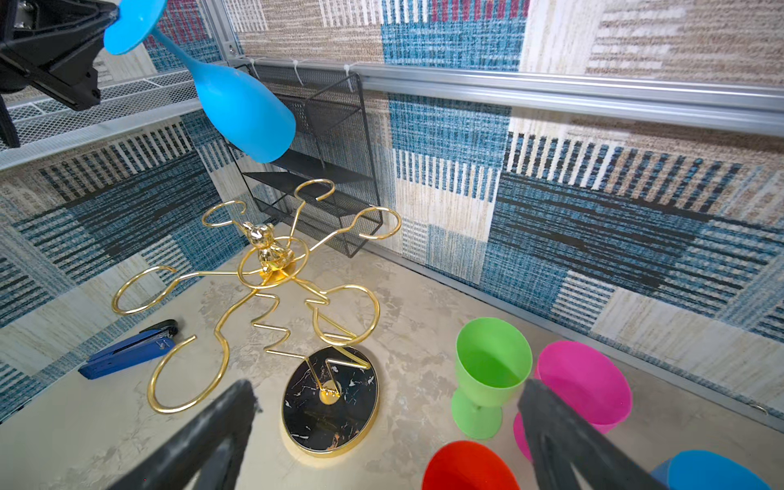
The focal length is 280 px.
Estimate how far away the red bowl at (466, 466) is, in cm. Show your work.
Actual span ≈ 6.9 cm
Edge pixels: (428, 465), (506, 465)
Span in the image = 506 - 428 = 78 px
Distance = focal length * actual span / span in the image = 280 * 6.9 / 78 = 24.8 cm
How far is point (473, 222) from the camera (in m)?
0.538
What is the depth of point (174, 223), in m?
0.668
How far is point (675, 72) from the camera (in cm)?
28.5
